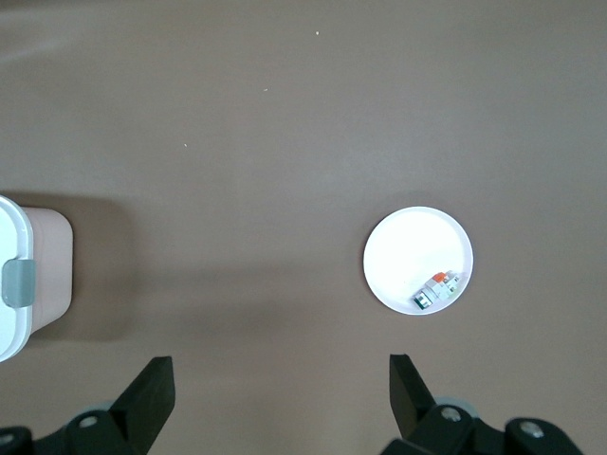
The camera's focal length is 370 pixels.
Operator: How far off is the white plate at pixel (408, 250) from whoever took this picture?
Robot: 24.8 inches
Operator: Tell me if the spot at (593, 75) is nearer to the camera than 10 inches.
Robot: No
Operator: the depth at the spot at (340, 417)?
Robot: 25.9 inches
